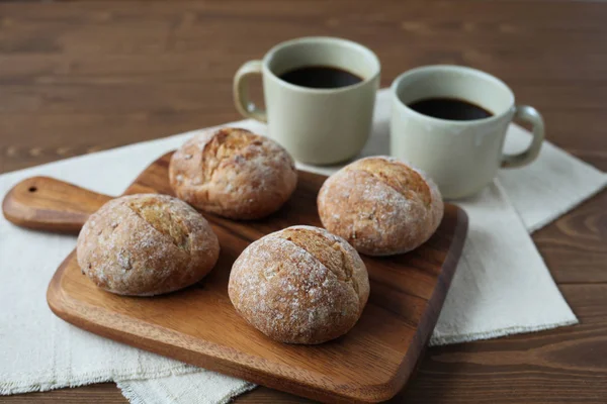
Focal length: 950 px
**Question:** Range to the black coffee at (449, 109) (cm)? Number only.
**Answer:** 65.9

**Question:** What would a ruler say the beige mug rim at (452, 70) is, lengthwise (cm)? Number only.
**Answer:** 8.7

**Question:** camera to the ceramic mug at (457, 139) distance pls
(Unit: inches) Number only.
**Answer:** 24.5

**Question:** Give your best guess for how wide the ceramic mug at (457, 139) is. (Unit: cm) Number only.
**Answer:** 8.3

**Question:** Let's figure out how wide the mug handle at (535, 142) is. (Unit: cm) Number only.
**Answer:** 2.4

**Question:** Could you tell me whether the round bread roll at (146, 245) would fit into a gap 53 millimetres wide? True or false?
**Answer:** False.

